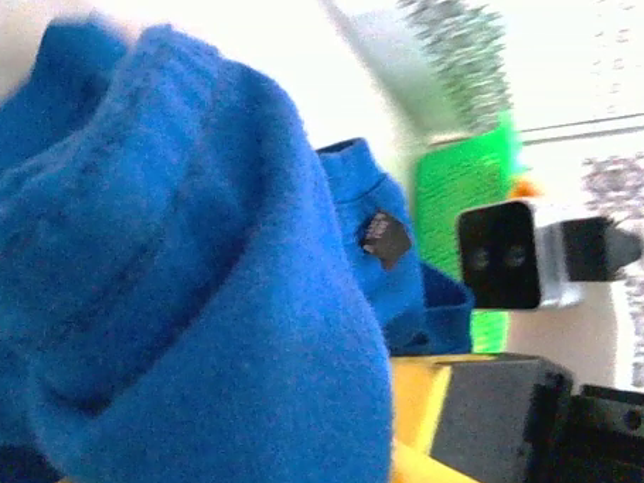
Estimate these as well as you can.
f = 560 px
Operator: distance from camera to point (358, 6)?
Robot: about 45.3 cm
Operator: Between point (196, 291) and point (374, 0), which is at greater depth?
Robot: point (374, 0)
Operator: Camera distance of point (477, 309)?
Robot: about 23.5 cm
